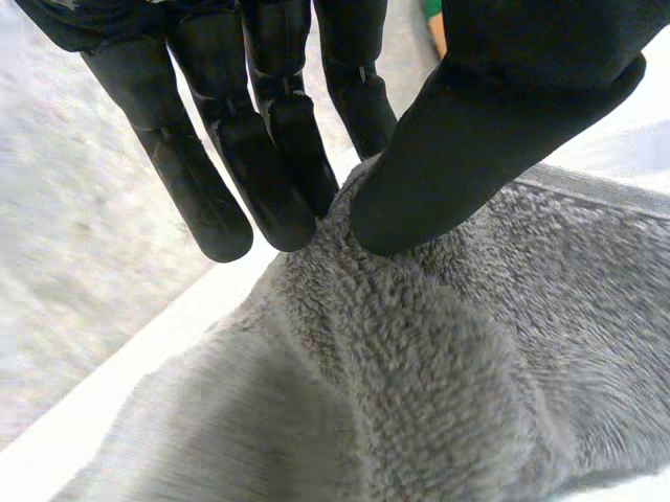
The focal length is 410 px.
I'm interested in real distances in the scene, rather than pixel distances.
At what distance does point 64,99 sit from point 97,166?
0.289 ft

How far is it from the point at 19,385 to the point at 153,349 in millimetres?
143

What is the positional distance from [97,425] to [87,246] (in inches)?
8.96

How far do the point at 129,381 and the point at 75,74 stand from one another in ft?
1.292

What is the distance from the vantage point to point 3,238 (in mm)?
452

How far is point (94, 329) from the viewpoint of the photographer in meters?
0.506

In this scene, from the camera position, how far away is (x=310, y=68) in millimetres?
843

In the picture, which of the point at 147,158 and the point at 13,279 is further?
the point at 147,158

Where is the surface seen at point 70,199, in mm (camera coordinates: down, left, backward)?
(-68, 328, -504)

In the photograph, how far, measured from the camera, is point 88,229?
1.687 ft

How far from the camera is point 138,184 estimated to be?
1.860 ft

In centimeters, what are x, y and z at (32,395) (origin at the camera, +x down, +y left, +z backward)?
(15.8, 33.9, -45.5)

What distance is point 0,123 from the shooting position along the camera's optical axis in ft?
1.514

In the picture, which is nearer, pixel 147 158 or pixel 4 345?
pixel 4 345

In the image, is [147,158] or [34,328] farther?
[147,158]

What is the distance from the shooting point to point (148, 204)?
0.572 metres

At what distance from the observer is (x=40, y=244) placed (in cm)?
47.6
